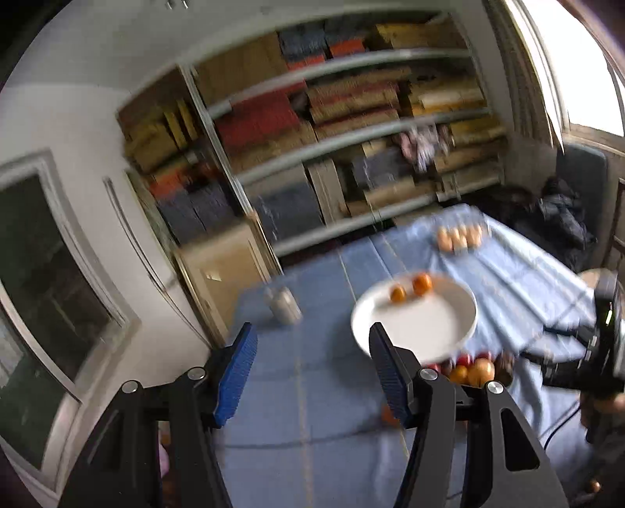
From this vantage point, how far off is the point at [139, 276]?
Around 115.7 centimeters.
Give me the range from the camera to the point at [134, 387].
The depth is 6.1 centimeters.
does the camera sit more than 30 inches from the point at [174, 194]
Yes
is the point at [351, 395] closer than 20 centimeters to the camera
No
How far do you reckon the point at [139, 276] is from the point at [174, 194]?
That's roughly 60.2 centimeters.
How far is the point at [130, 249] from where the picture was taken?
112.7 centimeters from the camera.
